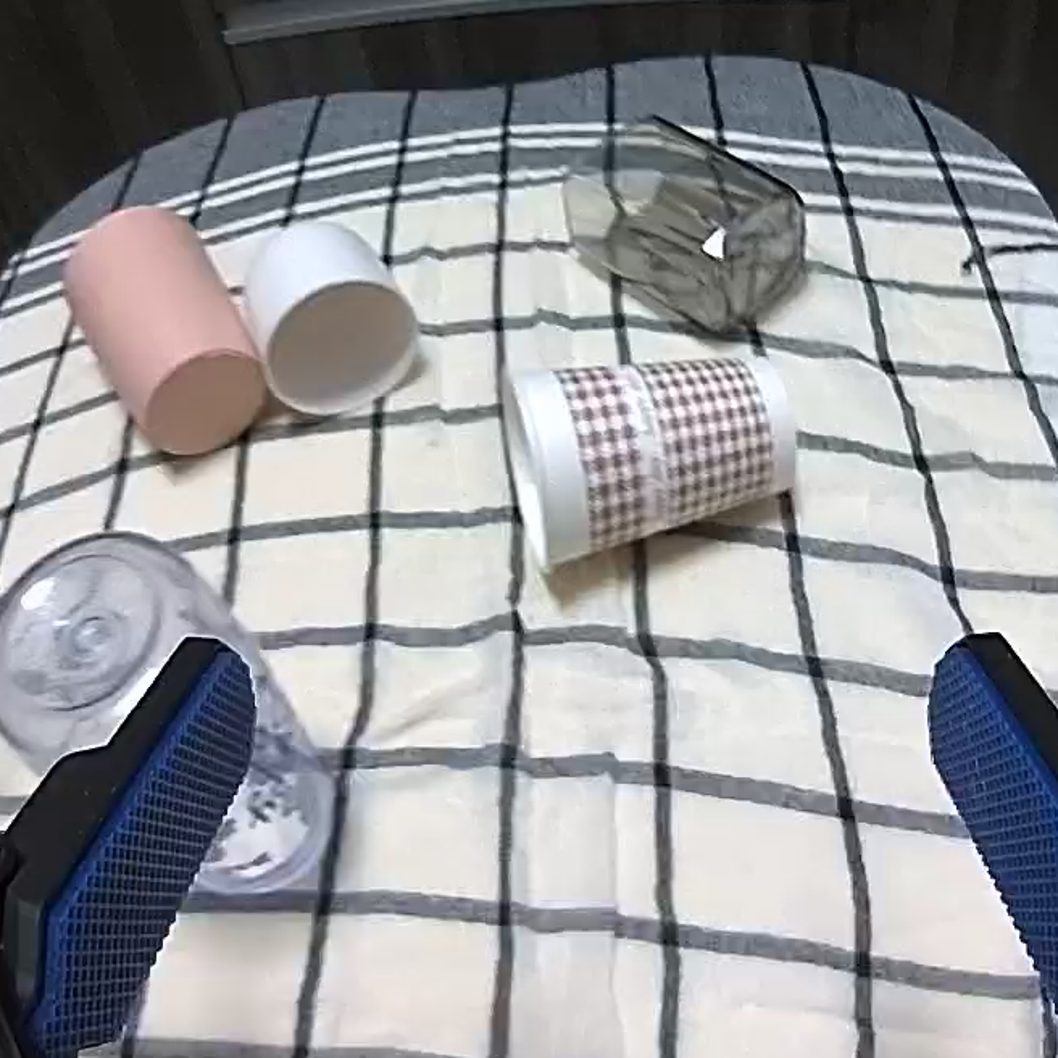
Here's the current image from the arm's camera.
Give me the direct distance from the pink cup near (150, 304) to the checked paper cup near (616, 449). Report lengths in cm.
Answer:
21.6 centimeters
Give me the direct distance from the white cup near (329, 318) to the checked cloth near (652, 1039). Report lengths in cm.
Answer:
29.1 centimeters
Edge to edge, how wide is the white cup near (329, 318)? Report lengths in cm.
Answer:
6.3 centimeters
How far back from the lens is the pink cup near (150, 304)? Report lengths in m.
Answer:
0.394 meters
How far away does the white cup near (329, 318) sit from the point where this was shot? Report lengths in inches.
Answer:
15.5 inches
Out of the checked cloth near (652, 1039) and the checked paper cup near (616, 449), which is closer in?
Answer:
The checked cloth
